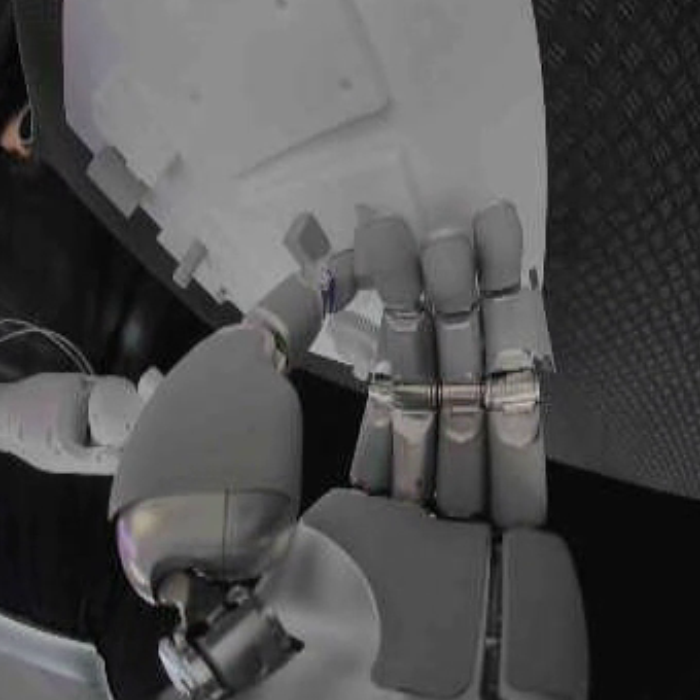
**Question:** So how far away from us is pixel (433, 46) in this picture?
**Answer:** 0.061 m

**Question:** Which is farther from the spot the photo was taken from, pixel (575, 176) or pixel (153, 112)?
**Answer:** pixel (153, 112)

**Question:** How far is pixel (408, 85) from where the picture was taken?
**Answer:** 0.074 m

**Question:** Pixel (309, 134) or pixel (462, 85), which one's closer?
**Answer:** pixel (462, 85)

**Question:** What's the distance to pixel (336, 355) from the camera position?
**Answer:** 0.341 m

